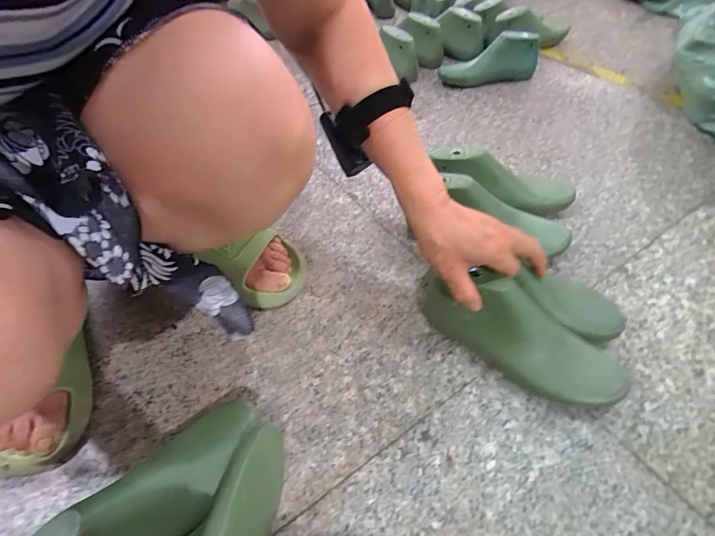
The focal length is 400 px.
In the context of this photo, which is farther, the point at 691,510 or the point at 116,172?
the point at 691,510

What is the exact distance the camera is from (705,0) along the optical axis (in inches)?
34.29

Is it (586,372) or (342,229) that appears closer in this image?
(586,372)

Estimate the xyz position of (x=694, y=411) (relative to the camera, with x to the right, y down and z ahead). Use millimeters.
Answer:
(325, 138, 379)

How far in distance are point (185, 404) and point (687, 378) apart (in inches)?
20.12

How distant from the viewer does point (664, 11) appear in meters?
0.92

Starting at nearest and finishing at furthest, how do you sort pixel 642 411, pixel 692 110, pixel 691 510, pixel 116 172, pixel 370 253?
1. pixel 116 172
2. pixel 691 510
3. pixel 642 411
4. pixel 370 253
5. pixel 692 110

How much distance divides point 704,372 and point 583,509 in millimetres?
200

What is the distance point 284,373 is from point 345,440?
0.318ft

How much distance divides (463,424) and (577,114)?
60.2cm

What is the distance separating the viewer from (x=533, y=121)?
2.294 ft

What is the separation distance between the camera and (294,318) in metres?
0.47

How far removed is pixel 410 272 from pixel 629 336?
251mm

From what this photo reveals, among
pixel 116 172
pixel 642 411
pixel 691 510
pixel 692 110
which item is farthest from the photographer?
pixel 692 110

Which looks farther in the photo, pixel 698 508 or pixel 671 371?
pixel 671 371

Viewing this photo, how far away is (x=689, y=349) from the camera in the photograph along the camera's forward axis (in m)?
0.42

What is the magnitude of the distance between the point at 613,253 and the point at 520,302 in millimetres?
208

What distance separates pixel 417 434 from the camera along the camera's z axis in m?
0.38

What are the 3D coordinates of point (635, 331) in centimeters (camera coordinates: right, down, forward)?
(30.5, 7.0, 43.3)

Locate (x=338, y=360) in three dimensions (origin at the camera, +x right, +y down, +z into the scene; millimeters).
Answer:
(-20, 101, 432)

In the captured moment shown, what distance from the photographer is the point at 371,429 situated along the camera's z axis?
1.259ft

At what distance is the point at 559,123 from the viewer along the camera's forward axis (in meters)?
0.68

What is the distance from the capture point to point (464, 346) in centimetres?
42.8
